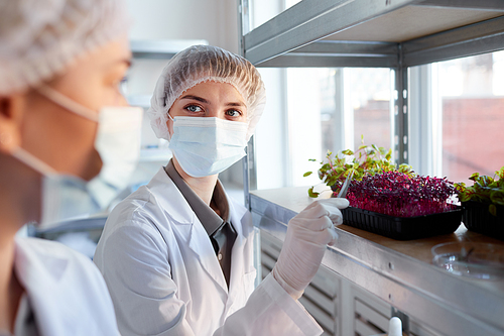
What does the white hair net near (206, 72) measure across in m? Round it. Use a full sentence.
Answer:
Measured across, the white hair net near (206, 72) comes to 0.23 metres.
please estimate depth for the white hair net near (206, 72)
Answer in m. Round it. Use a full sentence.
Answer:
The camera depth at the white hair net near (206, 72) is 1.22 metres.
